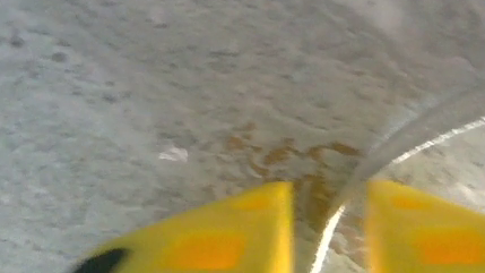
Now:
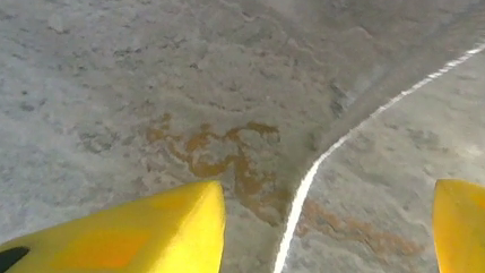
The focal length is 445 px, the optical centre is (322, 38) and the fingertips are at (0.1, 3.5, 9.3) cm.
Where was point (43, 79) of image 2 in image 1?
[132, 72]
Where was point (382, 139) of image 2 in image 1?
[465, 176]
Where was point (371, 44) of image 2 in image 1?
[472, 77]
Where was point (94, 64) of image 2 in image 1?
[186, 62]
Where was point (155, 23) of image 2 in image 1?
[256, 28]
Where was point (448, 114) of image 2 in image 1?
out of view
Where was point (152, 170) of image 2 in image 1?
[225, 179]
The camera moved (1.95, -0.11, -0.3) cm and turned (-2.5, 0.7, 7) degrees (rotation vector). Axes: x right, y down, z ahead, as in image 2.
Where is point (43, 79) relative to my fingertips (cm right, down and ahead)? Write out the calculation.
Match in image 1: (132, 72)
Lens distortion: small
Corrected for the turn = (132, 72) rotated by (2.5, -0.7, -7) degrees = (131, 76)
Disparity in x = 131 - 43 = 88 px
Pixels from centre = 131 - 322 = -191 px
Depth = (focal length * move right - pixels from centre * move ahead) / disparity = (445 * 1.95 - (-191) * (-0.3)) / 88 = (867.75 - 57.3) / 88 = 810.45 / 88 = 9.2 cm
Right of the camera = (x - centre x) * depth / focal length = (43 - 322) * 9.2 / 445 = -5.8 cm
Down from the camera = (y - centre y) * depth / focal length = (79 - 38) * 9.2 / 445 = 0.8 cm
Offset = (right, down, depth) - fingertips = (-5.8, 0.8, 9.2) - (0.1, 3.5, 9.3) = (-5.9, -2.7, -0.1) cm
Is that point where the fingertips would close? no
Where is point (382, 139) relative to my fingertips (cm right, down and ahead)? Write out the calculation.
Match in image 1: (465, 176)
Lens distortion: small
Corrected for the turn = (465, 176) rotated by (2.5, -0.7, -7) degrees = (472, 137)
Disparity in x = 472 - 382 = 90 px
Pixels from centre = 472 - 322 = 150 px
Depth = (focal length * move right - pixels from centre * move ahead) / disparity = (445 * 1.95 - 150 * (-0.3)) / 90 = (867.75 - (-45)) / 90 = 912.75 / 90 = 10.1 cm
Right of the camera = (x - centre x) * depth / focal length = (382 - 322) * 10.1 / 445 = 1.4 cm
Down from the camera = (y - centre y) * depth / focal length = (139 - 38) * 10.1 / 445 = 2.3 cm
Offset = (right, down, depth) - fingertips = (1.4, 2.3, 10.1) - (0.1, 3.5, 9.3) = (1.3, -1.2, 0.8) cm
Is that point where the fingertips would close? maybe
